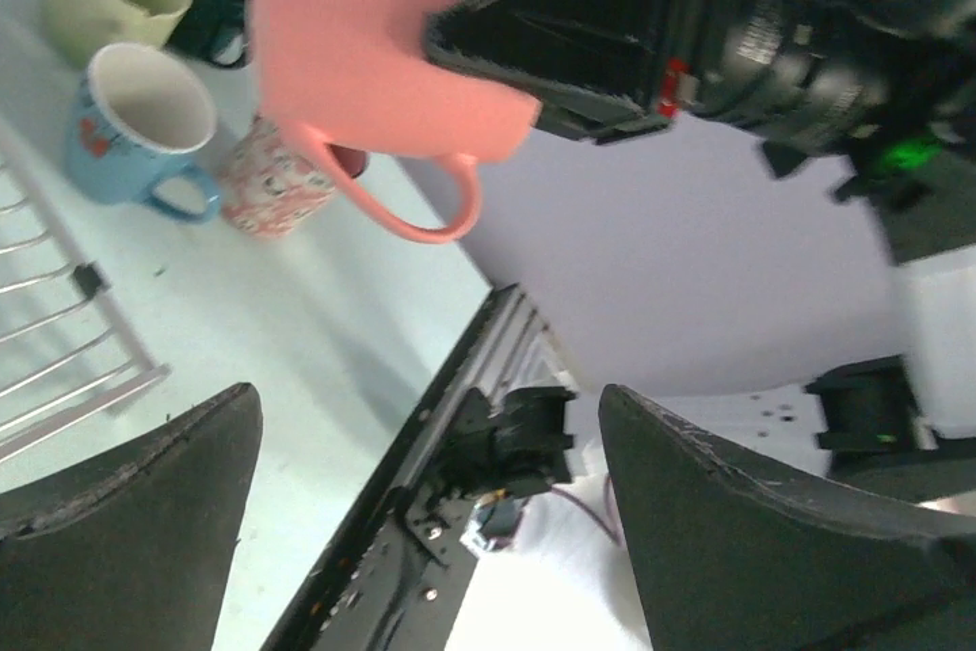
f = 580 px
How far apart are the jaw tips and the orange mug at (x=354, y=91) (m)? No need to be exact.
The Euclidean distance from the gripper fingertips to the orange mug at (x=354, y=91) is 0.12 m.

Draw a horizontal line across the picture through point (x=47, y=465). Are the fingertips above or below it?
The fingertips appear above point (x=47, y=465) in the picture.

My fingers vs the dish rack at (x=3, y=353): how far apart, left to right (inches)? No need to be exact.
The left-right offset of the dish rack at (x=3, y=353) with respect to the end effector is 11 in to the left.

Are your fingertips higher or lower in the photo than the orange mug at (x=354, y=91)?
In the photo, the fingertips appear lower than the orange mug at (x=354, y=91).

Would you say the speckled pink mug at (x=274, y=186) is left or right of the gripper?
Relative to my fingers, the speckled pink mug at (x=274, y=186) is on my left.

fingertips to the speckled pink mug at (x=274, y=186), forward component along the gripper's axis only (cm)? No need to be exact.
Measured along the approach axis, the fingertips are short of the speckled pink mug at (x=274, y=186) by 31 cm.

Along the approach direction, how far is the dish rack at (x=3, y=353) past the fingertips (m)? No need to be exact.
The forward distance from the fingertips along the tool axis to the dish rack at (x=3, y=353) is 0.14 m.

